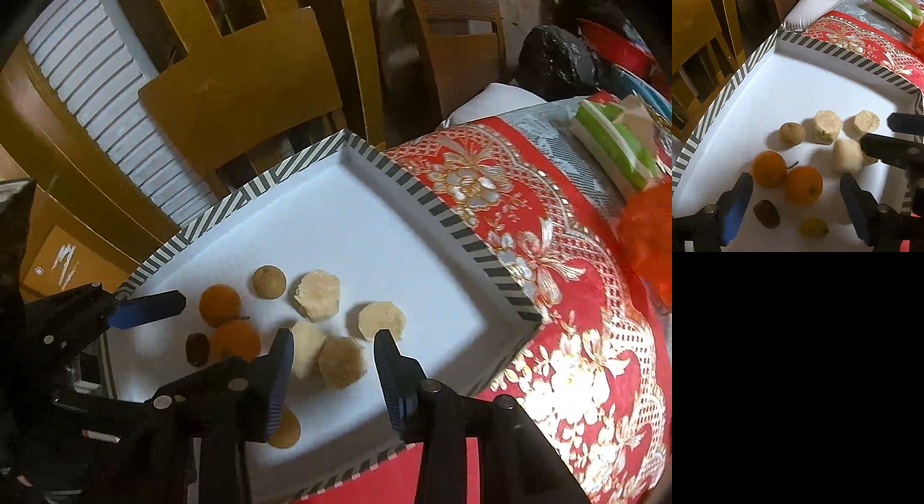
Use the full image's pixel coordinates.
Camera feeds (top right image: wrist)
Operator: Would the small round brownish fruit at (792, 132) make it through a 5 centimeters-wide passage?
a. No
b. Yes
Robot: b
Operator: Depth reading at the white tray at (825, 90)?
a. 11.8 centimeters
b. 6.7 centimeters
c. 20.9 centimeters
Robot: c
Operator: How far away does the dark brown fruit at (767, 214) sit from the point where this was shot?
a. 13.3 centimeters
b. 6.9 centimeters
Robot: a
